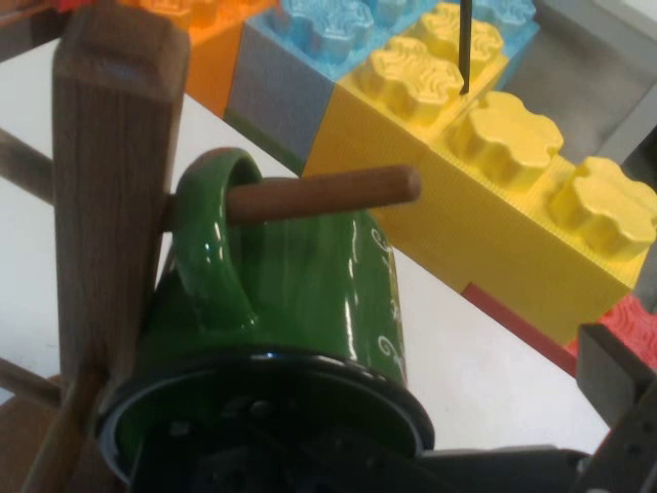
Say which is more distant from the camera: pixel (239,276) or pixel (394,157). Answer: Pixel (394,157).
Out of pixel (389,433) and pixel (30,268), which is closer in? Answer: Pixel (389,433).
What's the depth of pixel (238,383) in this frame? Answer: 15.2 centimetres.
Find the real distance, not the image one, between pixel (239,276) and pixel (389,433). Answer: 6.0 centimetres.
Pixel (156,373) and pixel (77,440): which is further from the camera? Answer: Pixel (77,440).
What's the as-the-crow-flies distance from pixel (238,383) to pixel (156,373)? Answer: 2.0 centimetres.
